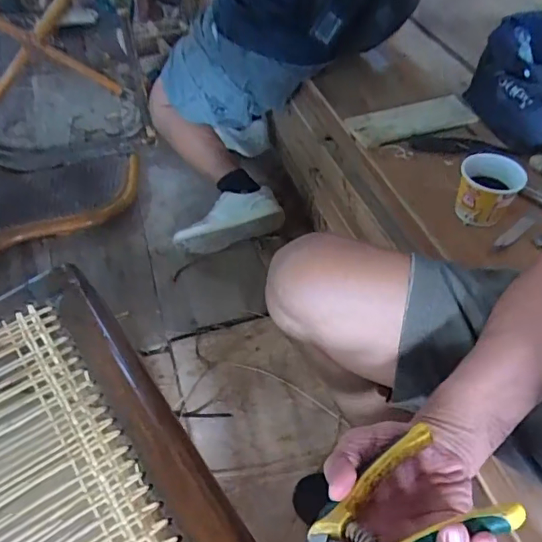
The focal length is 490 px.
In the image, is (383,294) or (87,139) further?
(87,139)

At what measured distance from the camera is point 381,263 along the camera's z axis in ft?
1.599

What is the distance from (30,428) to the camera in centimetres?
43.5

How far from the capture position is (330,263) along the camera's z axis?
0.485m

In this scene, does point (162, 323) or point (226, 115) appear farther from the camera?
point (226, 115)

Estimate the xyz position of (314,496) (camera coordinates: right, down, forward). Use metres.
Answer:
(0.070, 0.365, 0.777)

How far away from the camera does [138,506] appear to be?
0.386 meters

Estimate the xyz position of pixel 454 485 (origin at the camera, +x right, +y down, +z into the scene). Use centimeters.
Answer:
(13.8, 16.2, 35.9)

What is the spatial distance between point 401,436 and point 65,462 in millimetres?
279

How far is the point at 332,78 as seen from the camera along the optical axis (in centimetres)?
103.3

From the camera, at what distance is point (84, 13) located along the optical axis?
75.92 inches

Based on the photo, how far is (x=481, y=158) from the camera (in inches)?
29.61

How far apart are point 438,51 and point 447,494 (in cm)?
108.8

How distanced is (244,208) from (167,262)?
8.95 inches

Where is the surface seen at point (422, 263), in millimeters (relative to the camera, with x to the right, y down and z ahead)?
(149, -7, 482)

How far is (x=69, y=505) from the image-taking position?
1.278ft

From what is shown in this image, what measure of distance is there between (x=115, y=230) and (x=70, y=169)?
0.281 metres

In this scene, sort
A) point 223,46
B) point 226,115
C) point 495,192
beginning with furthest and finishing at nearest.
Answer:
point 226,115 > point 223,46 > point 495,192

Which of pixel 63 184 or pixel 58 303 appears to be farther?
pixel 63 184

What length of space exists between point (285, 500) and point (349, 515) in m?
0.512

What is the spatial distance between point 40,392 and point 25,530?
120 millimetres

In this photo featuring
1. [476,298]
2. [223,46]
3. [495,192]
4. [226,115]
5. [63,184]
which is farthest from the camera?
[63,184]

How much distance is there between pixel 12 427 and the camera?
43.6cm
